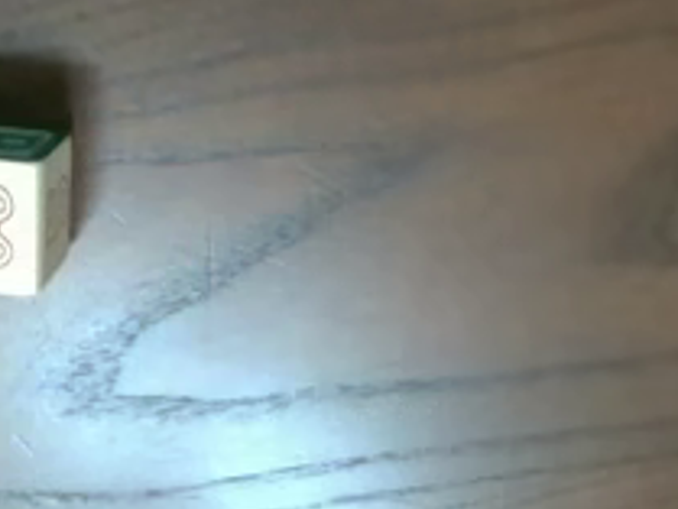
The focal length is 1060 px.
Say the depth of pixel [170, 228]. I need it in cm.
Roughly 25.3 centimeters.
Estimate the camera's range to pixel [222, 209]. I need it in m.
0.251 meters.
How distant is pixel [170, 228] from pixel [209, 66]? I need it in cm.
Around 4.0 centimeters.
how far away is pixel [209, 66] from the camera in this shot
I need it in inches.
Looks like 9.4 inches.
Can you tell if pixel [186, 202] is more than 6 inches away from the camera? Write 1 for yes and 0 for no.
1
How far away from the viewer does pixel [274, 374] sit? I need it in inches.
The depth is 10.4 inches.
